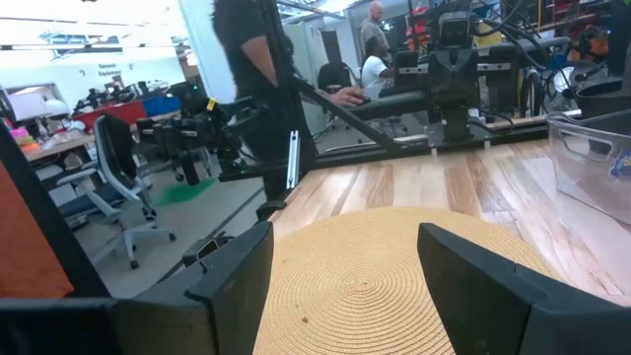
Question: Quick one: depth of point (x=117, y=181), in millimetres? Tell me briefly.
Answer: The depth is 2418 millimeters.

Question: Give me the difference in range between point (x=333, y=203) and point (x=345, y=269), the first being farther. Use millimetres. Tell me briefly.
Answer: Point (x=333, y=203) is 202 millimeters farther back.

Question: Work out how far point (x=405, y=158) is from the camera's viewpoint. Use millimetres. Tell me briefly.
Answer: Roughly 748 millimeters.

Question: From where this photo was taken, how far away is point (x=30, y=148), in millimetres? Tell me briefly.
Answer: That's 2685 millimeters.

